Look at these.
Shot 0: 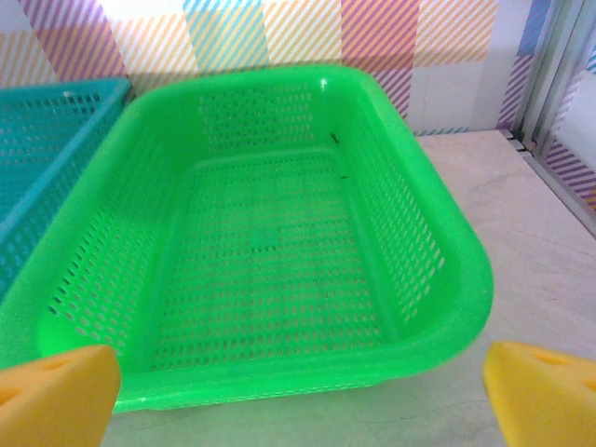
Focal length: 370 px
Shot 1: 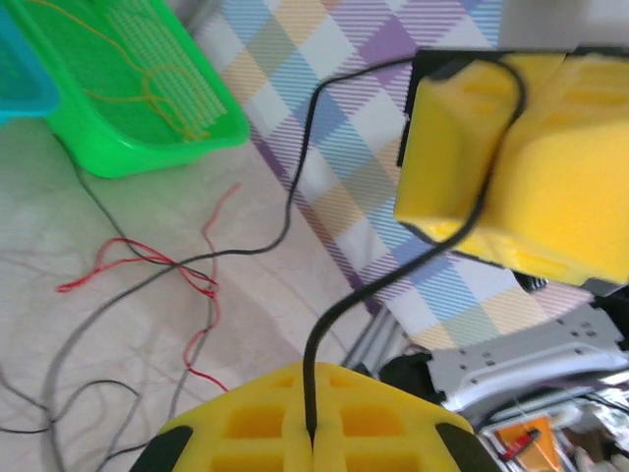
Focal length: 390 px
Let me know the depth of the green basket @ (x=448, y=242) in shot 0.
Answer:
209mm
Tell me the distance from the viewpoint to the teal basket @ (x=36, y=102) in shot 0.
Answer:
444mm
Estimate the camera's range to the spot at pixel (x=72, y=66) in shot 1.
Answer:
497mm
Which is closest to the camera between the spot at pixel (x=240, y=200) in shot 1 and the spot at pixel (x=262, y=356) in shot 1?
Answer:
the spot at pixel (x=262, y=356) in shot 1
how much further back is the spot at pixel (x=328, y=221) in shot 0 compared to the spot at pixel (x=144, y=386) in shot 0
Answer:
205mm
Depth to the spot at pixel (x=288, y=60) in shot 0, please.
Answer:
440mm
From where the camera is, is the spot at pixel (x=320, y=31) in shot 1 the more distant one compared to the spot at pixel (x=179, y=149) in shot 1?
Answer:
yes
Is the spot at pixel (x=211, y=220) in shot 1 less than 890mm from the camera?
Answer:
yes
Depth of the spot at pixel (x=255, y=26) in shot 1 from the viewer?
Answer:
786mm
